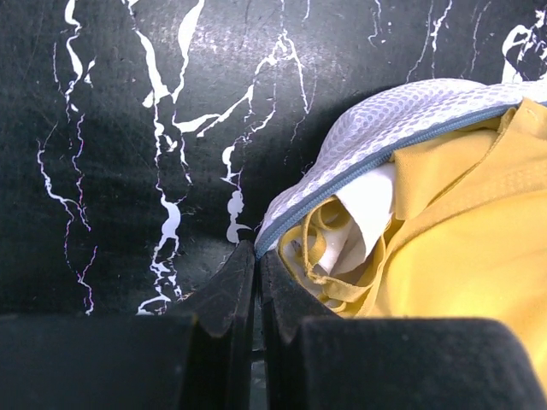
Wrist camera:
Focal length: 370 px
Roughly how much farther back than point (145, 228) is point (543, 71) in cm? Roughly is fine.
Point (543, 71) is farther by 6 centimetres.

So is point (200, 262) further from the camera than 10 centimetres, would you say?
Yep.

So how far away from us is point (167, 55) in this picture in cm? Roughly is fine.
It's roughly 17 centimetres from the lens.

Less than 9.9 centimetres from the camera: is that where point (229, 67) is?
Nope.

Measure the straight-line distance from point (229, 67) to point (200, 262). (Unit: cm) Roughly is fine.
Around 10 centimetres, point to point.

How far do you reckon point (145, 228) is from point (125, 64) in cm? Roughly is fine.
Looks like 8 centimetres.

